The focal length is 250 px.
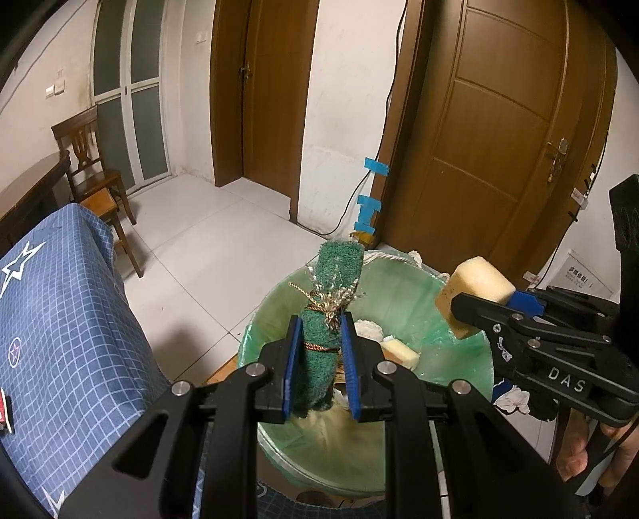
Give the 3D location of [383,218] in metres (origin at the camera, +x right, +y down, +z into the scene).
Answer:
(0.337, -0.250, 1.306)

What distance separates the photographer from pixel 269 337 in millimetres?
211

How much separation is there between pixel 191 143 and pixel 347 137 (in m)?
1.580

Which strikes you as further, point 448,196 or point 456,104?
point 448,196

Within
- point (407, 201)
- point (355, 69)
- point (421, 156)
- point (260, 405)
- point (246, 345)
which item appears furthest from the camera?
point (407, 201)

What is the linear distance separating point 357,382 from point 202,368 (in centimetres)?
98.6

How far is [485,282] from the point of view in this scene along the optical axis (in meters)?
0.134

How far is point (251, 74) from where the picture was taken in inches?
53.80

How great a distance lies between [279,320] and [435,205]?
48.05 inches

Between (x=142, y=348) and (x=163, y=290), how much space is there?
1.079 meters

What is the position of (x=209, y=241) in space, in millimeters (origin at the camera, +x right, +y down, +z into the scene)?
(-689, -136, 1381)

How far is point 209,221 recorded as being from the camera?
1.518 metres

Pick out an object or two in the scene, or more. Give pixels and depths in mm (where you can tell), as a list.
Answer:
- trash bin (459, 343)
- sponge (477, 286): 135 mm
- blue checked cloth (60, 331)

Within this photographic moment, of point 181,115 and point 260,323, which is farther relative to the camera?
point 181,115

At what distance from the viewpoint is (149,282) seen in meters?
1.085

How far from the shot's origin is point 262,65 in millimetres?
1283

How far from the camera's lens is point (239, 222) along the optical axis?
153.7cm

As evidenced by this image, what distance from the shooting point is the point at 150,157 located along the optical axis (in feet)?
5.658
